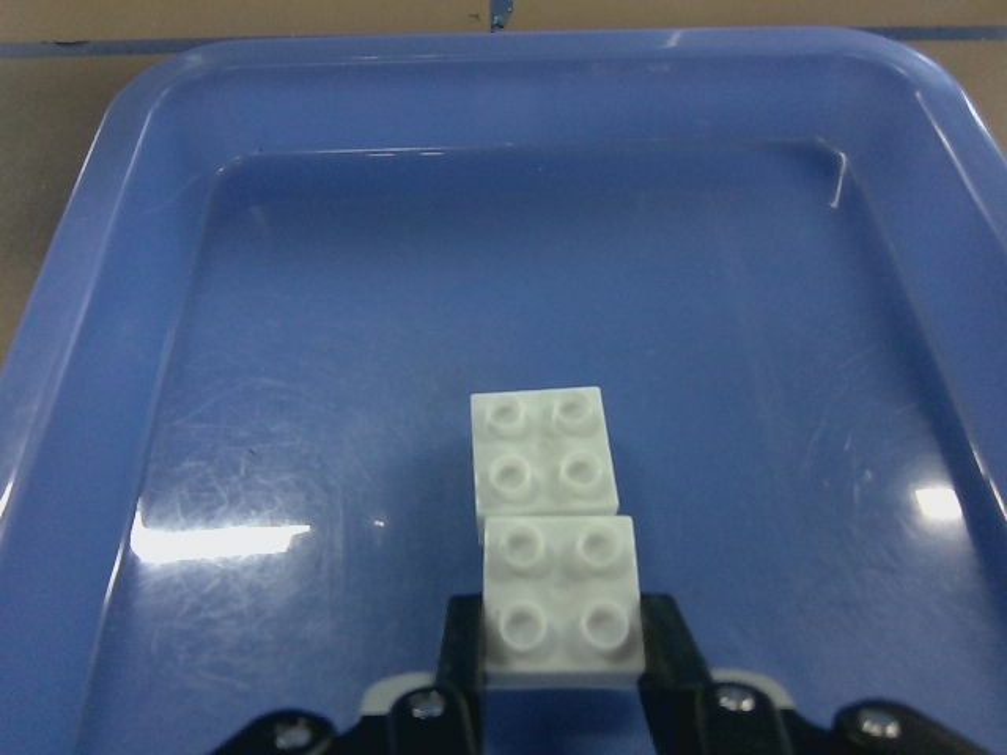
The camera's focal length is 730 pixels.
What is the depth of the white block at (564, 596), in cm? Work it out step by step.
True span: about 3.3 cm
Opposite edges: (564, 518), (564, 686)
Span in pixels = 686 - 518 = 168 px
Depth = focal length * true span / span in pixels = 730 * 3.3 / 168 = 14.3 cm
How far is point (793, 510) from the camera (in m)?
0.18
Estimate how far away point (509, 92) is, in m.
0.24
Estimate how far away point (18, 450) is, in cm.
16.0
